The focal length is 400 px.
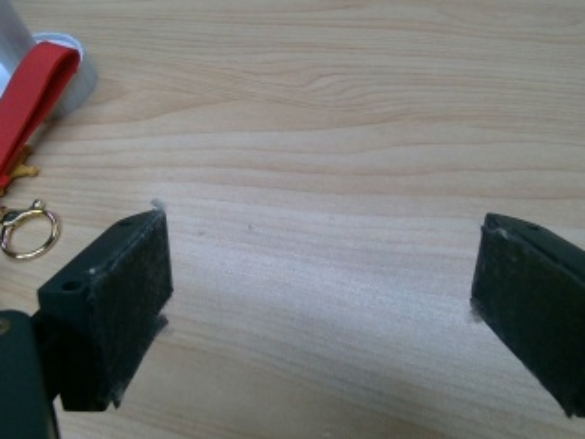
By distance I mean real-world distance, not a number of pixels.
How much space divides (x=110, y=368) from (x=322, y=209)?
0.108m

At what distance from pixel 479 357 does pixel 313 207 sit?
0.264 feet

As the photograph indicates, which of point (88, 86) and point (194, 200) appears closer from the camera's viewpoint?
point (194, 200)

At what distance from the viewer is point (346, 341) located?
13.5 cm

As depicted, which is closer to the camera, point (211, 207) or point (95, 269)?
point (95, 269)

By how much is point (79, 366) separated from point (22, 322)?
0.039ft

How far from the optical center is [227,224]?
162mm

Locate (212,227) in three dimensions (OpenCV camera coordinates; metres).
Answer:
(-0.032, 0.003, 0.161)

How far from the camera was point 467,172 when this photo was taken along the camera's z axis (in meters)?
0.171

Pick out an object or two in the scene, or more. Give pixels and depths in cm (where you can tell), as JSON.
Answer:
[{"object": "red strap", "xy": [2, 138], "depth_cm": 17.2}, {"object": "gold ring", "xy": [28, 229]}]

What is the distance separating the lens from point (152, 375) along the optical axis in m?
0.131

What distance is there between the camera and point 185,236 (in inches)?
6.28

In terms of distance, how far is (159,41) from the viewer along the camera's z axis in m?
0.233

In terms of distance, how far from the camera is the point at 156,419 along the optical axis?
0.124 metres

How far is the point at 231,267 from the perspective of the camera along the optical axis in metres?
0.151

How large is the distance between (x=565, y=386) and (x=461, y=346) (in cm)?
6.2

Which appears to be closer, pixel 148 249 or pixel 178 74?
pixel 148 249

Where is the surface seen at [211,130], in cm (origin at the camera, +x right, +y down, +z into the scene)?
(-3.9, -4.3, 19.1)
